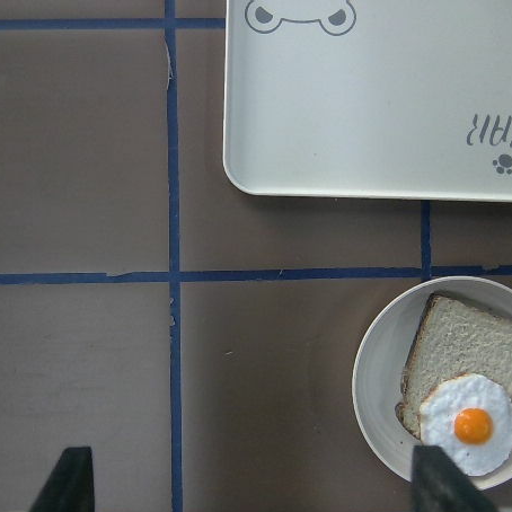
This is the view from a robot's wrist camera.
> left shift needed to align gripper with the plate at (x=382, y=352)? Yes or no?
no
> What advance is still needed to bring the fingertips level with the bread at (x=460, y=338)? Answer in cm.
31.5 centimetres
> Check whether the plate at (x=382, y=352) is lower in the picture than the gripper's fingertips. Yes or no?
no
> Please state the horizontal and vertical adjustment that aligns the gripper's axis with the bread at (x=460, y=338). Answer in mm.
220 millimetres to the right / 37 millimetres down
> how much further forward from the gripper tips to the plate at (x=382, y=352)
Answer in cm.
32.8 centimetres
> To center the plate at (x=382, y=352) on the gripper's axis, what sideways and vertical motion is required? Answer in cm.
15.3 centimetres to the right / 5.3 centimetres down
